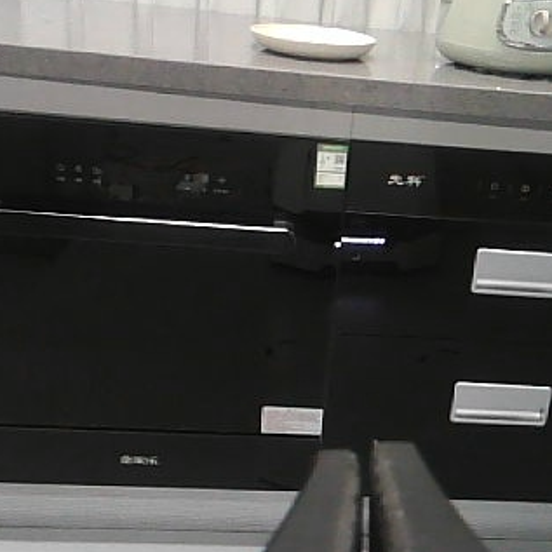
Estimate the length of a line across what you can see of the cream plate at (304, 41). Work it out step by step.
True span ≈ 17.4 cm
Endpoints: (256, 39), (372, 44)
Span in pixels = sqrt((372 - 256)^2 + (44 - 39)^2) = 116 px
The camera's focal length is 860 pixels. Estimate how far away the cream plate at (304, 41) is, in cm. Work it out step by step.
Distance = focal length * true span / span in pixels = 860 * 17.4 / 116 = 129.0 cm
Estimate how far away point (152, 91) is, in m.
1.183
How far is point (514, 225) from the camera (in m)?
1.305
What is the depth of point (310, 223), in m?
1.277
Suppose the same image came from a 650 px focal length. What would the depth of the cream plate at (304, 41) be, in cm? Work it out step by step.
Distance = focal length * true span / span in pixels = 650 * 17.4 / 116 = 97.5 cm
